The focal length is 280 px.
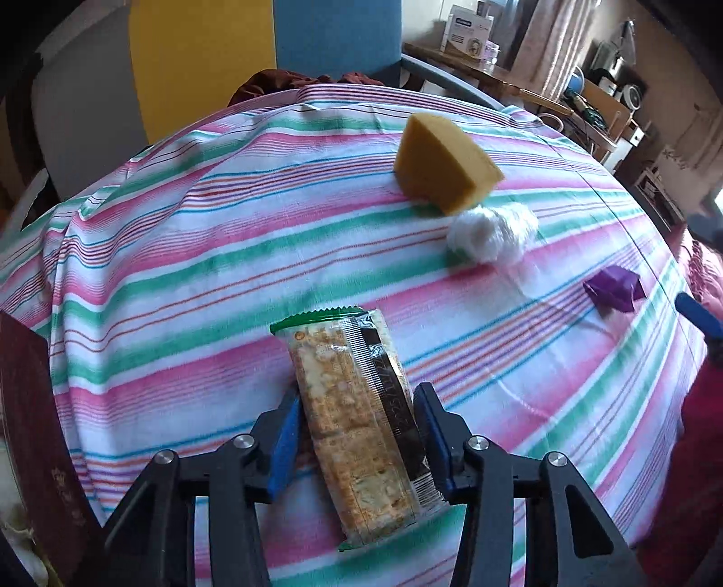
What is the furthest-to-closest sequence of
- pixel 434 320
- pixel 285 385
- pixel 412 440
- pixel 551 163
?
pixel 551 163 > pixel 434 320 > pixel 285 385 > pixel 412 440

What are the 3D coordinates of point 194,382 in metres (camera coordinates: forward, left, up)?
(0.120, 0.084, -0.034)

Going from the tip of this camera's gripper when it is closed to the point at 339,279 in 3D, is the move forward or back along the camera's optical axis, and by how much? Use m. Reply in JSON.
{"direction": "forward", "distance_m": 0.028}

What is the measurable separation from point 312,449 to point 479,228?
0.15m

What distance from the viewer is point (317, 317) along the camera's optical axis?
0.12m

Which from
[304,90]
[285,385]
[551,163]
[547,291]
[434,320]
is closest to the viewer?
[285,385]

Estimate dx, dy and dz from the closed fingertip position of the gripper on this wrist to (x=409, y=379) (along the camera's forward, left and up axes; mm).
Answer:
(6, -25, 2)

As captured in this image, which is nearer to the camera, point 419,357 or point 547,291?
point 419,357

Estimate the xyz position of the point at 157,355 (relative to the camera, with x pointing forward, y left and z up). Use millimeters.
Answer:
(123, 111, -22)

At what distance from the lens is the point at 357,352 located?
11.6 cm

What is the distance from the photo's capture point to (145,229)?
6.36 inches

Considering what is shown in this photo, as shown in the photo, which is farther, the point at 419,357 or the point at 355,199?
the point at 355,199

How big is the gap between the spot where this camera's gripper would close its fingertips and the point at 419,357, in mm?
36

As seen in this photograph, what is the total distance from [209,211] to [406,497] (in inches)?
8.32

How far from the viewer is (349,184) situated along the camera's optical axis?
20.2 cm

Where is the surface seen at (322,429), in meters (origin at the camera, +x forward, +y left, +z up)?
(0.099, 0.014, -0.043)

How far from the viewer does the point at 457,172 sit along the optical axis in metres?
0.17

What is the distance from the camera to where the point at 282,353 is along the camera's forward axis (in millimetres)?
135

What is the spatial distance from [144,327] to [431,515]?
0.18 meters

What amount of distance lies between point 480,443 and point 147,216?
26.2cm

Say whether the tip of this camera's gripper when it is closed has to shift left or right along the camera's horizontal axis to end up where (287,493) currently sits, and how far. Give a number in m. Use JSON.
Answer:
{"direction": "left", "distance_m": 0.032}

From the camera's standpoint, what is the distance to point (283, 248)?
16.6 cm

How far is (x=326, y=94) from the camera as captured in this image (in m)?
0.24

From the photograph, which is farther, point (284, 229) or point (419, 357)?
point (284, 229)

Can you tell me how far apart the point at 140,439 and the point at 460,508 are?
0.17m

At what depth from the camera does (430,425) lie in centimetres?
9.1

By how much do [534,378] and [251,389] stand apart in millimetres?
161
